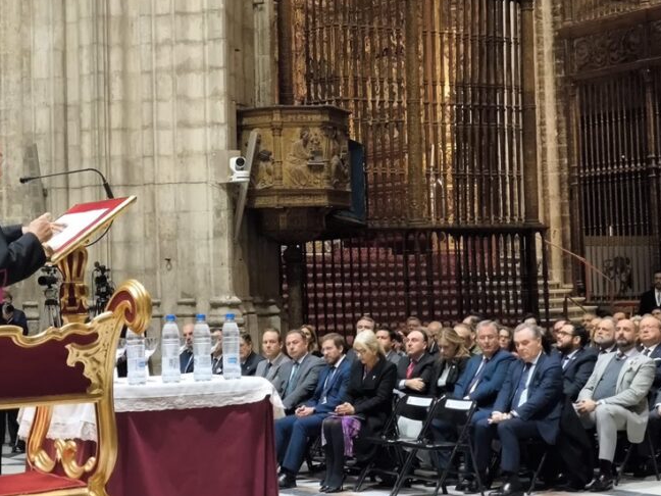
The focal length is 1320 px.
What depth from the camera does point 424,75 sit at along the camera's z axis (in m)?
17.1

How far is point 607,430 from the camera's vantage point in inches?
400

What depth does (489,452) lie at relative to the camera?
33.0ft

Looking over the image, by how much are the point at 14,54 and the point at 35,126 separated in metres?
1.09

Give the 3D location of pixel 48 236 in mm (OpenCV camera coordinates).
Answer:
(-1150, -48, 5348)

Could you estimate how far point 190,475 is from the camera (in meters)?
6.65

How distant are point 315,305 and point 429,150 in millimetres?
2621

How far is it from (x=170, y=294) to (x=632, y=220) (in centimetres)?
976

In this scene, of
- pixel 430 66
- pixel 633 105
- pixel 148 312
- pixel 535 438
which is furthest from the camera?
pixel 633 105

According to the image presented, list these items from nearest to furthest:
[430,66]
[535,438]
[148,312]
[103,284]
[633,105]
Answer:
[148,312], [535,438], [103,284], [430,66], [633,105]

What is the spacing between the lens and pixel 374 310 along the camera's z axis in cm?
1656

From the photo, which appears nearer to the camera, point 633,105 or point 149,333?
point 149,333

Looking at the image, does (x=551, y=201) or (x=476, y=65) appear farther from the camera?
(x=551, y=201)

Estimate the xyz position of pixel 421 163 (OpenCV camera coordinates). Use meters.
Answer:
(1.17, -1.08, 16.88)

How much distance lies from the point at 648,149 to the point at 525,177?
14.5 ft

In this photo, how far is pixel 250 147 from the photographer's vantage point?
14.5 metres

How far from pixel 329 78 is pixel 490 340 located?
6622 millimetres

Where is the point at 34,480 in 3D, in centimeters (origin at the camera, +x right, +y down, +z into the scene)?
(-120, 94, 533)

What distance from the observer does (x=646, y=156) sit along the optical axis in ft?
70.7

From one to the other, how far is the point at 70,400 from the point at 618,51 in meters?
18.5

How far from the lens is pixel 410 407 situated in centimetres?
1028

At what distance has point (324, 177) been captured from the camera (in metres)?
14.4

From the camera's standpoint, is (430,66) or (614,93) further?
(614,93)
